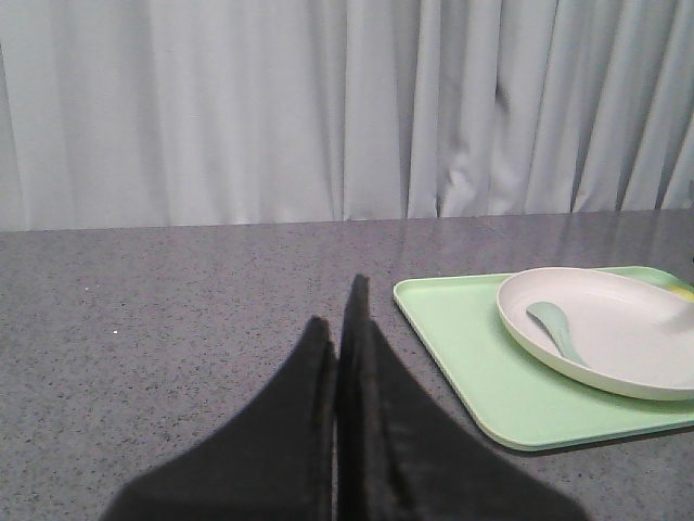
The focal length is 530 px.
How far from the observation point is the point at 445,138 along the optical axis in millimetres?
855

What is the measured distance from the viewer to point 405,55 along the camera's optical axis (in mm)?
778

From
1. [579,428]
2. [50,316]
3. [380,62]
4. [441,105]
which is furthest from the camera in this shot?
[441,105]

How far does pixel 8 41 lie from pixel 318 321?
0.706 meters

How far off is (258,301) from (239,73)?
12.90 inches

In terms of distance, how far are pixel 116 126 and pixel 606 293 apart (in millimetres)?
652

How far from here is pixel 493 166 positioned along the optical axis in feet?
2.925

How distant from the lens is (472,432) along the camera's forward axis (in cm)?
41.6

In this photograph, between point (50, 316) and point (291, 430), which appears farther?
point (50, 316)

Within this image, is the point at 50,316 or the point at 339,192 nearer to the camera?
the point at 50,316

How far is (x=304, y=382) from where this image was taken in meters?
0.089

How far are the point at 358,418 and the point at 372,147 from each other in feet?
2.410

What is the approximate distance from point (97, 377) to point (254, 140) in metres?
0.412

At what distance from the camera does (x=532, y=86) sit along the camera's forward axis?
83.6cm

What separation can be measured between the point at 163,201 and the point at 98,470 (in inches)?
18.31

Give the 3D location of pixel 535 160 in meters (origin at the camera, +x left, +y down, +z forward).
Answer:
(-0.315, -0.128, 0.898)

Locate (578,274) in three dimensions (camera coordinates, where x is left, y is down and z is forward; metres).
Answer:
(-0.276, 0.045, 0.640)

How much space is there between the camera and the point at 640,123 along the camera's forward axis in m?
0.919

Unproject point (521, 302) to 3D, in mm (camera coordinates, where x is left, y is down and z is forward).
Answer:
(-191, 73, 588)

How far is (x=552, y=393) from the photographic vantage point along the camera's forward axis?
1.523 feet

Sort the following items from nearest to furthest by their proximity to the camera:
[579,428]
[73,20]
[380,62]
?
1. [579,428]
2. [73,20]
3. [380,62]

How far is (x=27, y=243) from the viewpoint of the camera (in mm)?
698
